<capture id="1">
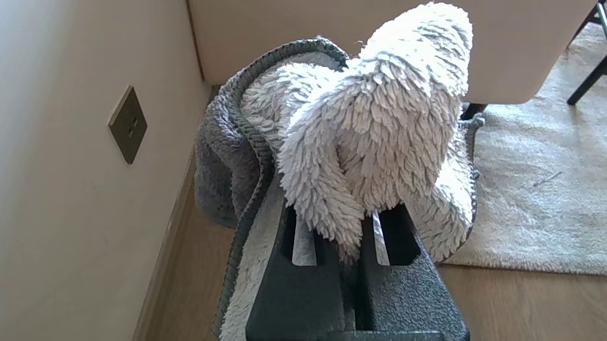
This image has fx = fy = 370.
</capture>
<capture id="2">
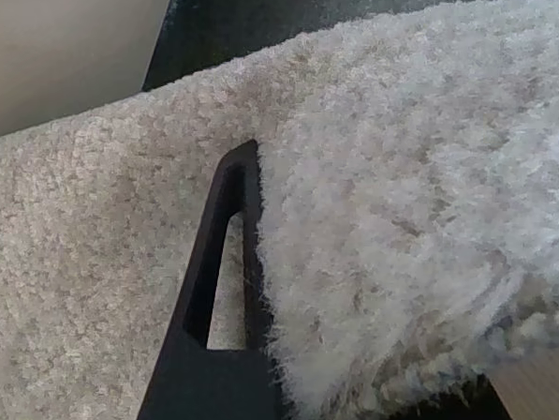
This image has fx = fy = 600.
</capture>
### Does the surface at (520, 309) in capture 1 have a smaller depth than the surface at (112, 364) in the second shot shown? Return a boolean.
false

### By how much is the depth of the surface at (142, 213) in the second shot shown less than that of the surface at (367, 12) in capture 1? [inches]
23.7

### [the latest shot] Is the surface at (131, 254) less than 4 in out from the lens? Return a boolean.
false

